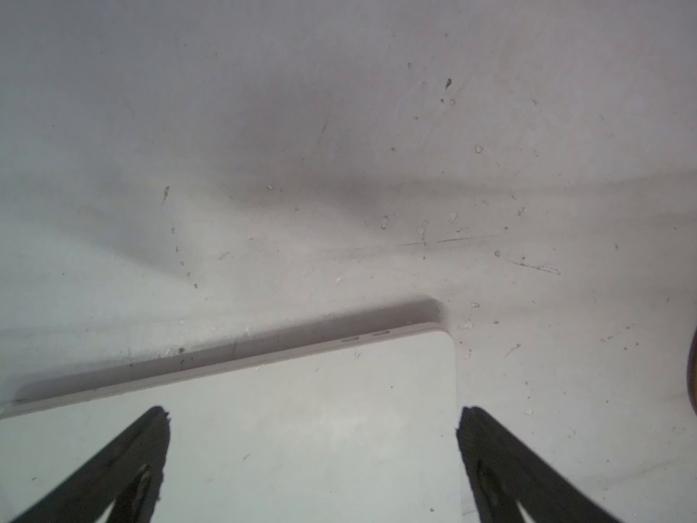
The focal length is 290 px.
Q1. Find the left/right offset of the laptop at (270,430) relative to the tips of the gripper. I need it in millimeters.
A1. Left 23mm.

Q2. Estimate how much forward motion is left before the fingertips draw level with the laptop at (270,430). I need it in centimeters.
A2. Roughly 2.8cm.

